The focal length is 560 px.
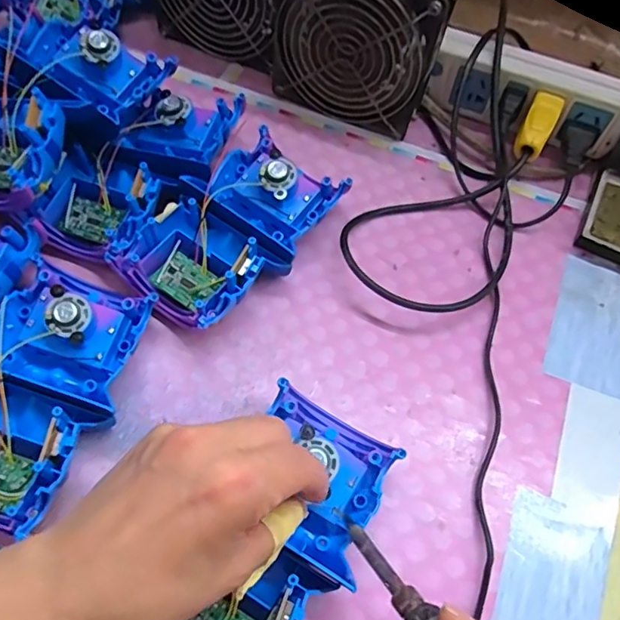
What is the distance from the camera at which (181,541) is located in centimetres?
19.0

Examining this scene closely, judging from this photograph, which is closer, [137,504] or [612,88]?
[137,504]

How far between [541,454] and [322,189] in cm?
23.0

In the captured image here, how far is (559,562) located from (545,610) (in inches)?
1.12

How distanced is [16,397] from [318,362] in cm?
18.5

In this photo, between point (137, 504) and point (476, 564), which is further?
point (476, 564)

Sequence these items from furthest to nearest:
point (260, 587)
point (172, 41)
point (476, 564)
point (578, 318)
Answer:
point (172, 41)
point (578, 318)
point (476, 564)
point (260, 587)

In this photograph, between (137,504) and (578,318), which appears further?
(578,318)

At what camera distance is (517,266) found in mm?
423

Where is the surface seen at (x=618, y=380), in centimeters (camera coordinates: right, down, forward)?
(20.6, 4.8, 38.2)

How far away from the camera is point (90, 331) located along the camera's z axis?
1.085ft

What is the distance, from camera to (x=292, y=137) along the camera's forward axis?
472mm

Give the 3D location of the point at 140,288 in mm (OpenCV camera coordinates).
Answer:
(-112, -13, 365)

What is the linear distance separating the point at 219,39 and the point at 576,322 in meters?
0.367

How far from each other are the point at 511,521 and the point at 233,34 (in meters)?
0.429

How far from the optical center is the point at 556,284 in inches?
16.48

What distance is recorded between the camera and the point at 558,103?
450 millimetres

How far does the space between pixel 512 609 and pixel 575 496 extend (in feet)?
0.266

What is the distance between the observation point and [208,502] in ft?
0.633

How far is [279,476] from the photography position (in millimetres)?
209

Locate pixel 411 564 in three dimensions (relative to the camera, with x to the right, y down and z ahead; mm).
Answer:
(57, 144, 307)

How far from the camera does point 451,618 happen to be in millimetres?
219

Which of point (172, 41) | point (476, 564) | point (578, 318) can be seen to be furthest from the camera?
point (172, 41)
